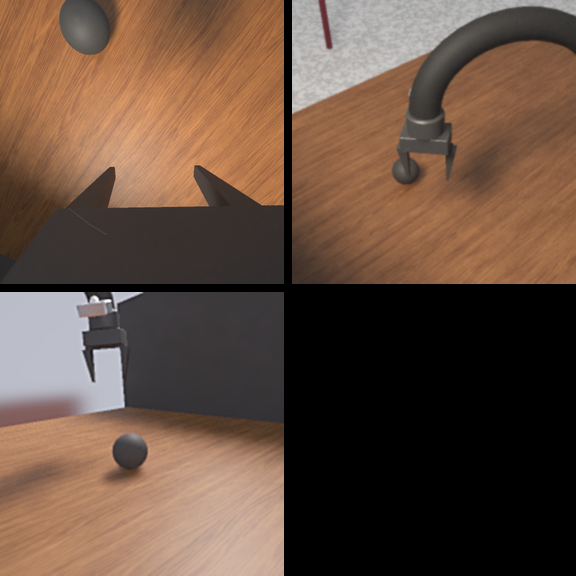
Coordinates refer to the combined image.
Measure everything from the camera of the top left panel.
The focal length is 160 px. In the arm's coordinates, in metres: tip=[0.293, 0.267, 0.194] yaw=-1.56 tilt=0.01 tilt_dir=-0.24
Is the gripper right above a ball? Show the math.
Ball: at (85, 26)
Going straight down, the gripper lands at: (148, 132)
Error right in the picture ≈ -0.078 m
Error up in the picture ≈ 0.150 m
Picture right, in the arm's axes = (cos(yaw), sin(yaw)) = (cos(-1.56), sin(-1.56)) = (0.011, -1.000)
Picture up, in the arm's axes = (-sin(yaw), cos(yaw)) = (1.000, 0.011)
Move = error right × picture right + error up × picture up = -0.078 × (0.011, -1.000) + 0.150 × (1.000, 0.011) = (0.149, 0.080) m
Goal = tip + move = (0.293, 0.267) + (0.149, 0.080) = (0.442, 0.347) m
Distance to move = √(0.149² + 0.080²) = 0.169 m
Lined up (within 0.02 m)? 0.169 ≥ 0.02, so no
